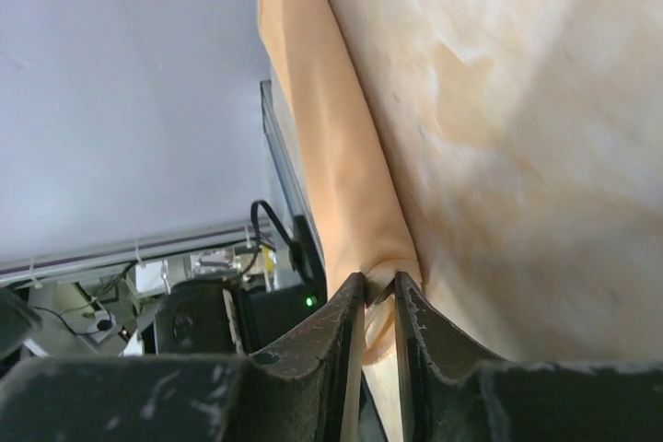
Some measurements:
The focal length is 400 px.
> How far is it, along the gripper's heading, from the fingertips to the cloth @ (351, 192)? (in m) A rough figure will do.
Looks like 0.03 metres.
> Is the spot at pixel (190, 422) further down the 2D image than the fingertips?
Yes.
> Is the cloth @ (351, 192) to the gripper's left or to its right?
It's left for the cloth @ (351, 192).
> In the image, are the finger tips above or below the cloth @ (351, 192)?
The finger tips appear below the cloth @ (351, 192) in the image.
